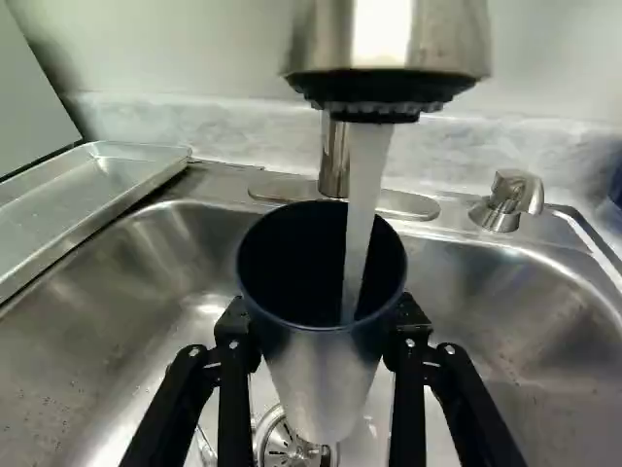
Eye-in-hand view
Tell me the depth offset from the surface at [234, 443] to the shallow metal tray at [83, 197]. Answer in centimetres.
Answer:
About 24.5cm
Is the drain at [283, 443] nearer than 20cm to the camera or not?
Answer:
No
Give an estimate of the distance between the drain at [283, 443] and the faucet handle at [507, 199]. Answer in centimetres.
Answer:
About 40.5cm
